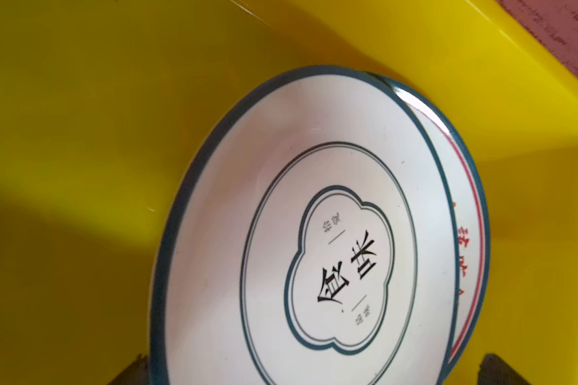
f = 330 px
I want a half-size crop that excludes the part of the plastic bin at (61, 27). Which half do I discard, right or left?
left

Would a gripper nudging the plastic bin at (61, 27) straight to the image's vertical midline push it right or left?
right

